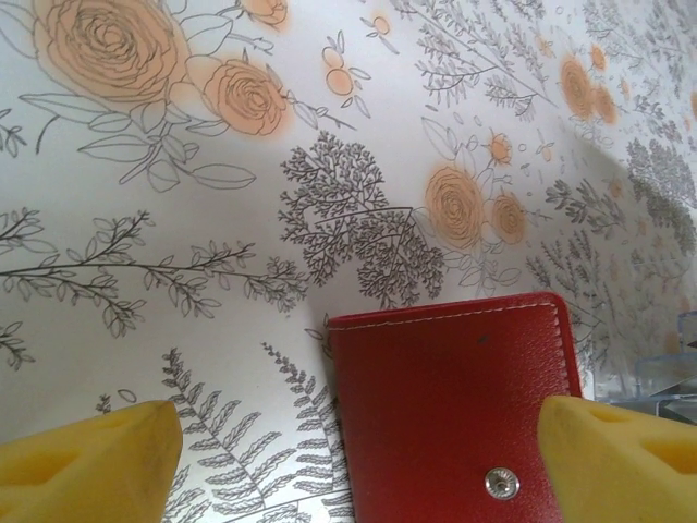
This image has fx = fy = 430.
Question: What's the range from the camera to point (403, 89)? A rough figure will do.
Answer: About 0.19 m

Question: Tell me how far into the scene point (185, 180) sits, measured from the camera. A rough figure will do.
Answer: About 0.13 m

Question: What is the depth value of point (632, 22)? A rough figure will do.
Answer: About 0.38 m

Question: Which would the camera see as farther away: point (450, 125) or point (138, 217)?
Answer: Point (450, 125)

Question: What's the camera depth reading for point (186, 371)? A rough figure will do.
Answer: About 0.12 m

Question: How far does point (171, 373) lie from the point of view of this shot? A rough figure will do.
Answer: About 0.12 m

